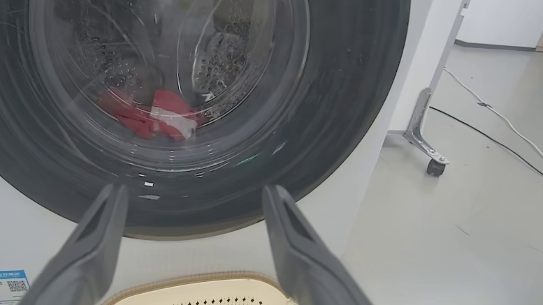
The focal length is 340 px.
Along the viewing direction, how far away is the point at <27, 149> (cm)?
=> about 31.4 cm
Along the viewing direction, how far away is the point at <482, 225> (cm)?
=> about 96.7 cm
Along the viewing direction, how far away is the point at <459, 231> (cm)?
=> about 93.4 cm
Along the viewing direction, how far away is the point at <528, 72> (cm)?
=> about 249.6 cm
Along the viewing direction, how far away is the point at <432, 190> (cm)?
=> about 106.5 cm
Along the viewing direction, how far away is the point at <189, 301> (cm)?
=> about 47.6 cm
